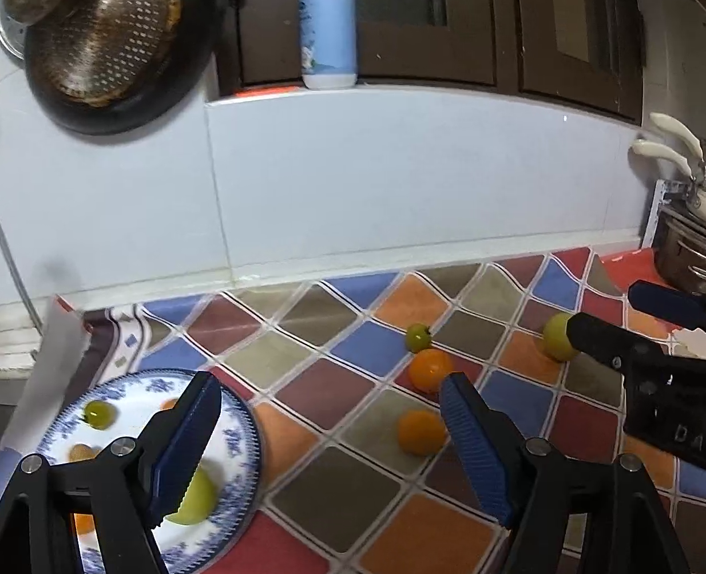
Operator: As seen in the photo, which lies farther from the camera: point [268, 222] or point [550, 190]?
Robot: Point [550, 190]
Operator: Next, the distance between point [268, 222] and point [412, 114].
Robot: 19.1 cm
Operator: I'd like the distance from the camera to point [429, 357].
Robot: 28.2 cm
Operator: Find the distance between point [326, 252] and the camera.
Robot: 39.2 cm
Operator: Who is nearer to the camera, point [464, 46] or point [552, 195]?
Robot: Point [464, 46]
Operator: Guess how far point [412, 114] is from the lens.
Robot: 33.4 cm
